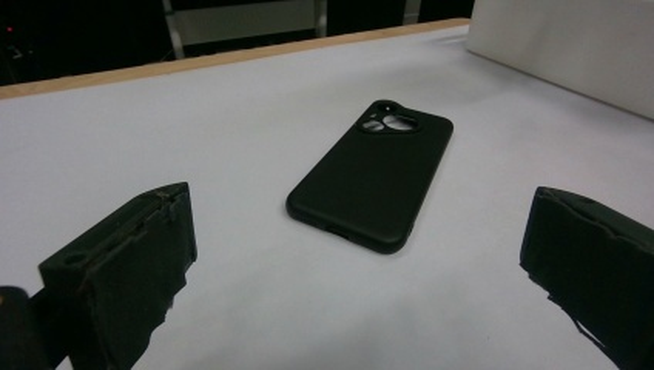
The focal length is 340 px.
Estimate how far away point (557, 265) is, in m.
0.078
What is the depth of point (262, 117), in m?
0.301
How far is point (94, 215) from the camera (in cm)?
20.3
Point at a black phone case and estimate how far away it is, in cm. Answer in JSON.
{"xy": [374, 181], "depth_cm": 22.1}
